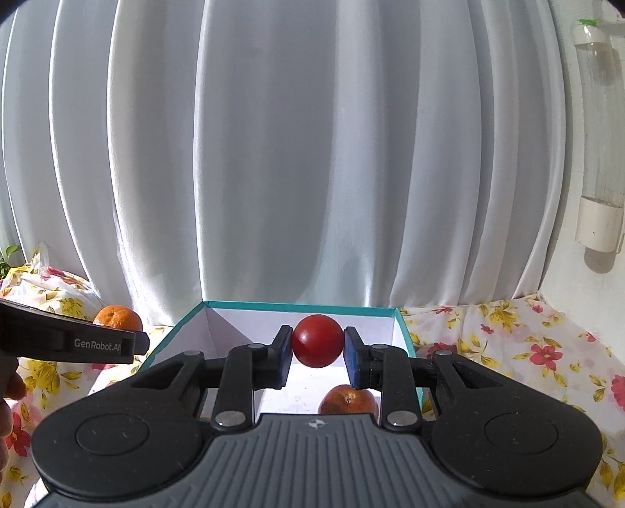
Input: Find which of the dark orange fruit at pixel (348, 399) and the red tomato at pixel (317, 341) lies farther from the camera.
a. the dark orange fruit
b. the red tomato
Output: a. the dark orange fruit
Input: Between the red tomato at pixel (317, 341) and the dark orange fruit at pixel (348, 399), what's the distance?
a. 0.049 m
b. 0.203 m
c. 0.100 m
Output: b. 0.203 m
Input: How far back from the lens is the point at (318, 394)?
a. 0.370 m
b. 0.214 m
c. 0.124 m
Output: a. 0.370 m
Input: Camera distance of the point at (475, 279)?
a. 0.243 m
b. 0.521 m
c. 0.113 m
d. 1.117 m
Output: b. 0.521 m
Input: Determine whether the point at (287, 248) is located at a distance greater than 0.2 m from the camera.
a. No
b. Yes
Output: b. Yes
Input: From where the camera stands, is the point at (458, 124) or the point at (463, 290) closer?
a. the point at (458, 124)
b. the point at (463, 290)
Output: a. the point at (458, 124)
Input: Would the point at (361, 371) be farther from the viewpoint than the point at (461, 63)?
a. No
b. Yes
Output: a. No
